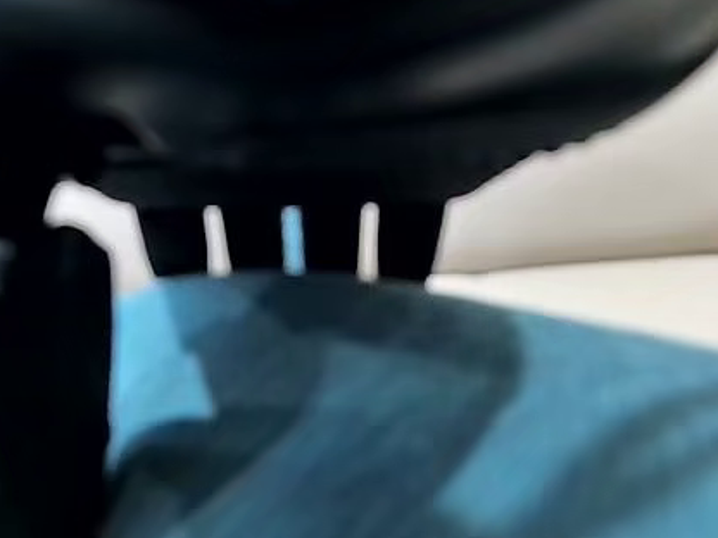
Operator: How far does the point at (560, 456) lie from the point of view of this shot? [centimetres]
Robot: About 8.2cm.
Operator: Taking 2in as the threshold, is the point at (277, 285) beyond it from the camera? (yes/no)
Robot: yes
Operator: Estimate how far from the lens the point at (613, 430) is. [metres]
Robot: That's 0.085m.
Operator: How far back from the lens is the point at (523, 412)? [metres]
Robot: Estimated at 0.087m.
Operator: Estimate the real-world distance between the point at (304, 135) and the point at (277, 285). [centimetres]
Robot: They're about 5.1cm apart.
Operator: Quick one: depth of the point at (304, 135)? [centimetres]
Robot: The camera is 6.2cm from the point at (304, 135).
